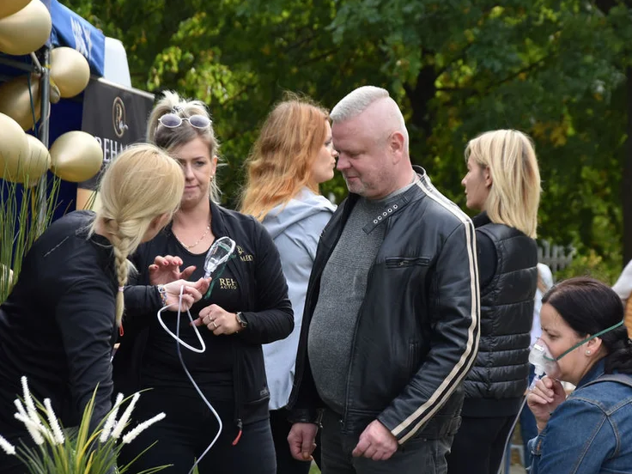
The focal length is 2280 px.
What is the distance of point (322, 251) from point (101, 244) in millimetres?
1610

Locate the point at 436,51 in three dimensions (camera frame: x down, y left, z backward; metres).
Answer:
(-1.63, -1.07, -20.13)

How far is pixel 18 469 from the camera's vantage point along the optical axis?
598 cm

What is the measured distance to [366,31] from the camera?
1983 centimetres

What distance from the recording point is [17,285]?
5.95 meters

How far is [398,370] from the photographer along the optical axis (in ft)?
22.0

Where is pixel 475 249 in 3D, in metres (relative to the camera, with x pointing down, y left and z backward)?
(0.04, -0.48, -6.89)

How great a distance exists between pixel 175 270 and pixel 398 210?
0.83 meters

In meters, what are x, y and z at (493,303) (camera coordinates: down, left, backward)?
(0.26, -0.69, -8.92)

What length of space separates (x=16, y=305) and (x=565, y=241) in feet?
72.8

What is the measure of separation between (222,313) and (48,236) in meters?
1.35

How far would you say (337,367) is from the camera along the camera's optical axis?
22.8ft

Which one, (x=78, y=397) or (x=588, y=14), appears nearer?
(x=78, y=397)

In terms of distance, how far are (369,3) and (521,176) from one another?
10.1 metres

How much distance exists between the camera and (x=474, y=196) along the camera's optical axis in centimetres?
953

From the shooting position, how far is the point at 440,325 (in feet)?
21.8

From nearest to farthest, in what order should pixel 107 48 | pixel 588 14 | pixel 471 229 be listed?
1. pixel 471 229
2. pixel 107 48
3. pixel 588 14

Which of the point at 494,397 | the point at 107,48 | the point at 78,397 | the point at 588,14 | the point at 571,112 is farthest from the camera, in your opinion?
the point at 571,112

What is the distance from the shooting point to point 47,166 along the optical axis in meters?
10.9

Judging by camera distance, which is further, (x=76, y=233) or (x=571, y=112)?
(x=571, y=112)

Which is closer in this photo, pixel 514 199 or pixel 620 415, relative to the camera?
pixel 620 415

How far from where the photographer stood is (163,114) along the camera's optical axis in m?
8.10

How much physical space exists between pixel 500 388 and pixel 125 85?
27.2ft
